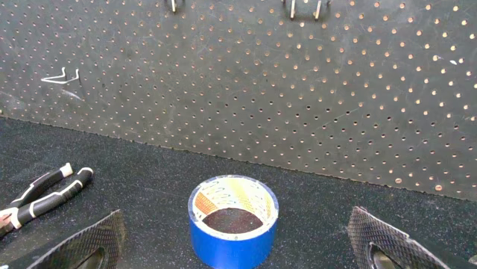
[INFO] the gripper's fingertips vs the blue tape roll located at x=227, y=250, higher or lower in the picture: Higher.
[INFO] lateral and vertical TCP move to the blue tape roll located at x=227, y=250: Left by 10 millimetres; down by 122 millimetres.
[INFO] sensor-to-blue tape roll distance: 221 millimetres.
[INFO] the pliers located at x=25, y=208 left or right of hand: Left.
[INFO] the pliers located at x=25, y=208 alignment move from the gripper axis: Left by 244 millimetres; down by 129 millimetres.
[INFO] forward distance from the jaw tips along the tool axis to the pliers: 127 millimetres.
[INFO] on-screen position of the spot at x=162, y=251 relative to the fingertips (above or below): Below.
